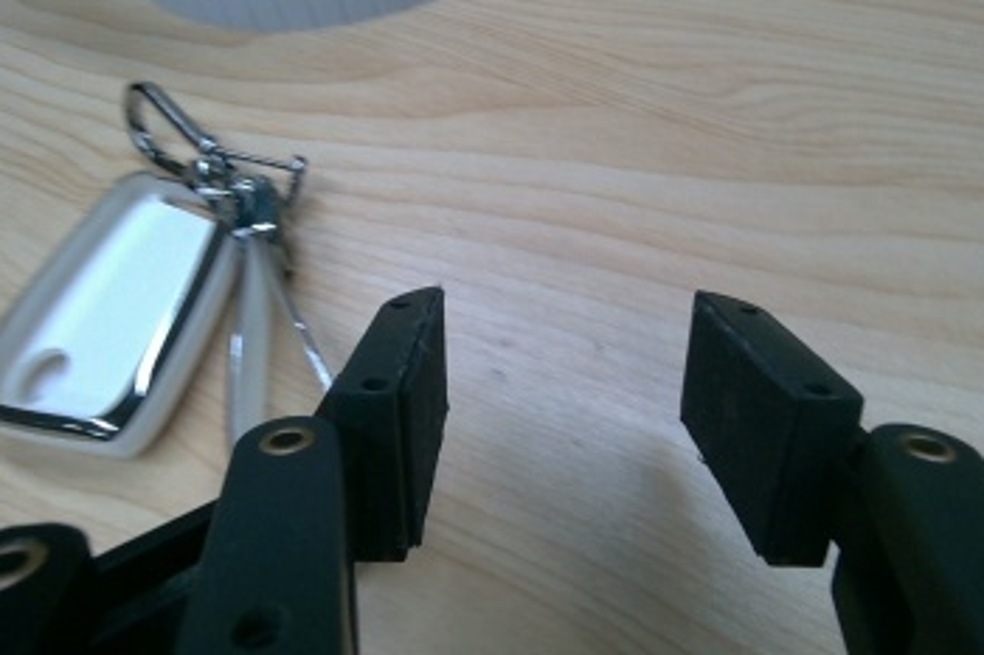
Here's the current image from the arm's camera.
### How much jaw opening does the key fob require (mm)? Format: JSON
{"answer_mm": 60}

### At what distance from the camera does the key fob appear (mm)? Format: JSON
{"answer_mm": 125}

